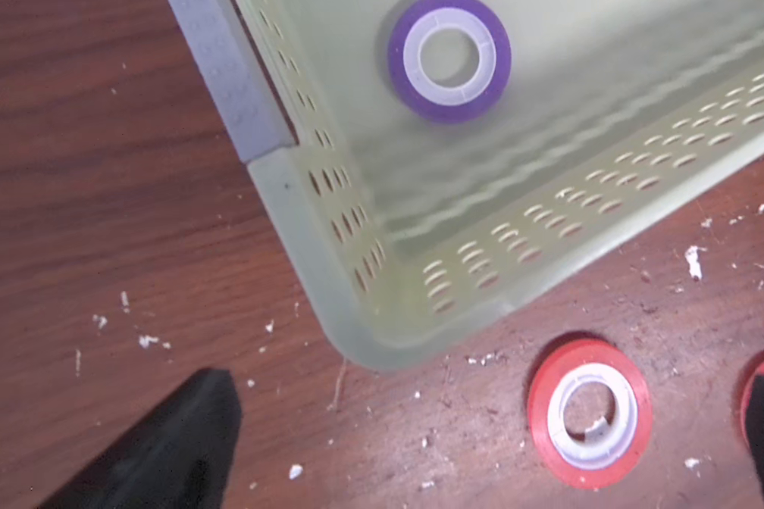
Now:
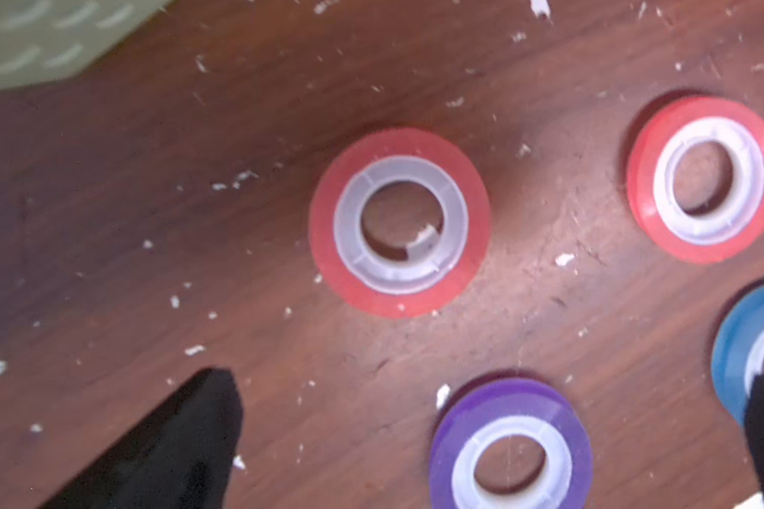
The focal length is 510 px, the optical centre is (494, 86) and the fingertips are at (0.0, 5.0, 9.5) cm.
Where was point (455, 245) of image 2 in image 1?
[623, 439]
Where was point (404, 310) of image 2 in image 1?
[584, 482]
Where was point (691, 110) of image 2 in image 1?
out of view
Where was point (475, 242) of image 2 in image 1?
[638, 440]
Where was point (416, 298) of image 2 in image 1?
[593, 474]
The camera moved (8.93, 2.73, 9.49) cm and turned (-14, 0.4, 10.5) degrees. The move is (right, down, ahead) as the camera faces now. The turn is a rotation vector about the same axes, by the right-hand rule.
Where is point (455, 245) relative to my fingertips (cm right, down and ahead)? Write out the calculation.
In image 1: (623, 439)
Lens distortion: small
Corrected for the turn = (623, 439) rotated by (14, -0.4, -10.5) degrees = (649, 254)
Shift in x = 649 − 455 = 194 px
Pixels from centre = 649 − 494 = 155 px
Depth = (focal length × move right − pixels from centre × move ahead) / shift = (510 × 8.93 − 155 × 9.49) / 194 = (4554.3 − 1470.95) / 194 = 3083.35 / 194 = 15.9 cm
Right of the camera ≈ -1.2 cm
Down from the camera ≈ 4.6 cm
Offset = (right, down, depth) − fingertips = (-1.2, 4.6, 15.9) − (0.0, 5.0, 9.5) = (-1.2, -0.4, 6.4) cm
Between the fingers? no
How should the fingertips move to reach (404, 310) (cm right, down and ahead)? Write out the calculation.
In image 1: (584, 482)
Lens distortion: small
Corrected for the turn = (584, 482) rotated by (14, -0.4, -10.5) degrees = (619, 293)
Shift in x = 619 − 404 = 215 px
Pixels from centre = 619 − 494 = 125 px
Depth = (focal length × move right − pixels from centre × move ahead) / shift = (510 × 8.93 − 125 × 9.49) / 215 = (4554.3 − 1186.25) / 215 = 3368.05 / 215 = 15.7 cm
Right of the camera ≈ -2.8 cm
Down from the camera ≈ 6.4 cm
Offset = (right, down, depth) − fingertips = (-2.8, 6.4, 15.7) − (0.0, 5.0, 9.5) = (-2.8, 1.4, 6.2) cm
Between the fingers? no
